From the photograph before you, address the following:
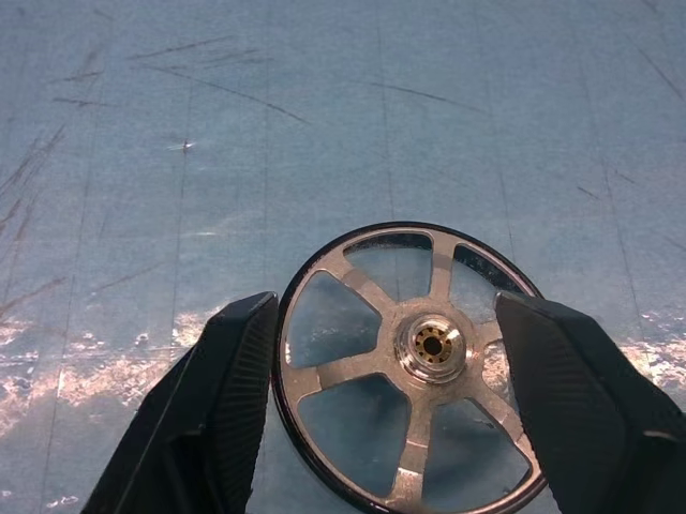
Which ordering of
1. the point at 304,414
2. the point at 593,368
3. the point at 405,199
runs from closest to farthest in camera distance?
the point at 593,368, the point at 304,414, the point at 405,199

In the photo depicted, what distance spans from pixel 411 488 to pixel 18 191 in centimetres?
16.7

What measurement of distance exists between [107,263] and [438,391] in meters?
0.116

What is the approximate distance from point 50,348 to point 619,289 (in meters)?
0.188

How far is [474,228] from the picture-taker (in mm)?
147

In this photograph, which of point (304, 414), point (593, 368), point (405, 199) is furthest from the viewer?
point (405, 199)

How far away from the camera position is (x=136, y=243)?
0.147 meters

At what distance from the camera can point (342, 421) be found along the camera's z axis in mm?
127

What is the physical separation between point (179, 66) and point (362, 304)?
0.121m

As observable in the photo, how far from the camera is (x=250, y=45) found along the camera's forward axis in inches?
6.73

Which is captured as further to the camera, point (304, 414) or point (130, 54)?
point (130, 54)

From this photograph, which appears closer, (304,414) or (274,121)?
(304,414)

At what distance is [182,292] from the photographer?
0.141 meters

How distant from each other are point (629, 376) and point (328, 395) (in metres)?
0.083

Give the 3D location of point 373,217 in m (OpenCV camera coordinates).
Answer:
(0.013, -0.014, 0.149)

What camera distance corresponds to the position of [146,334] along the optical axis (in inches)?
5.38

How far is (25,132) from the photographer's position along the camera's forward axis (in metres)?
0.162

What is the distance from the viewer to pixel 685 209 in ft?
0.490

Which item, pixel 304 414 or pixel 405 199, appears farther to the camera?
pixel 405 199

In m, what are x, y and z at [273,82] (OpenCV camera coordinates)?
(-0.025, -0.069, 0.166)

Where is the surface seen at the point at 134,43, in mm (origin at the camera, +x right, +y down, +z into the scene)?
(-84, -89, 173)

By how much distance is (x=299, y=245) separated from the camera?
0.146 metres

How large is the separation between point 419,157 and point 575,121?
0.208 feet
